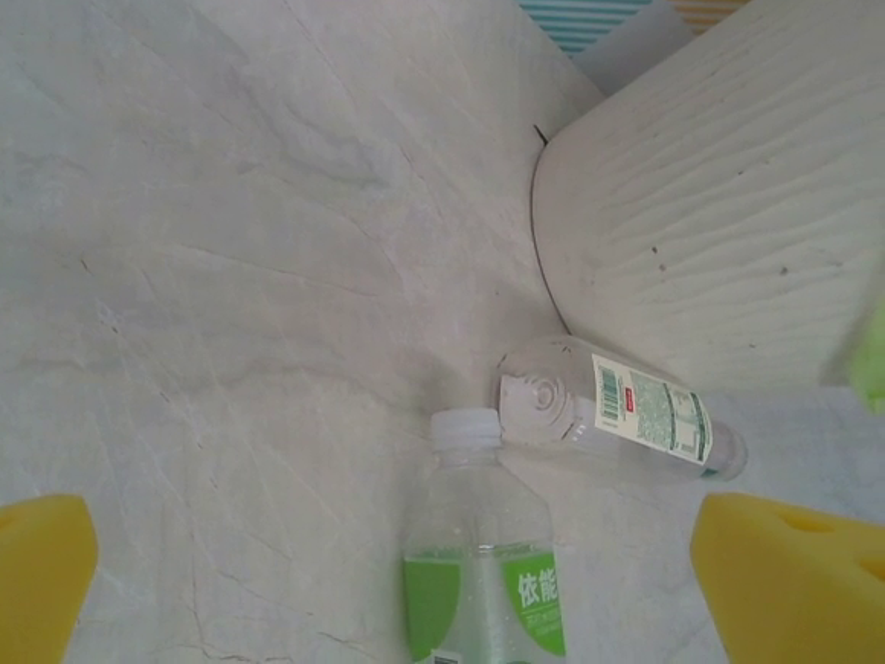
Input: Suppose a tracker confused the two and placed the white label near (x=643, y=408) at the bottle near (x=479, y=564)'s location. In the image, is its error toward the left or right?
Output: Left
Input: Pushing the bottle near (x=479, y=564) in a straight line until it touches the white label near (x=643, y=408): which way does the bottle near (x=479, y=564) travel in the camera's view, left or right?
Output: Right
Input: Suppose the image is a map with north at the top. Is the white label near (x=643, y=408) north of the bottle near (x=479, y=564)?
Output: Yes
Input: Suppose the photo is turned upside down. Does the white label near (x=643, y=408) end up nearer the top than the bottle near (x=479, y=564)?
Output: No
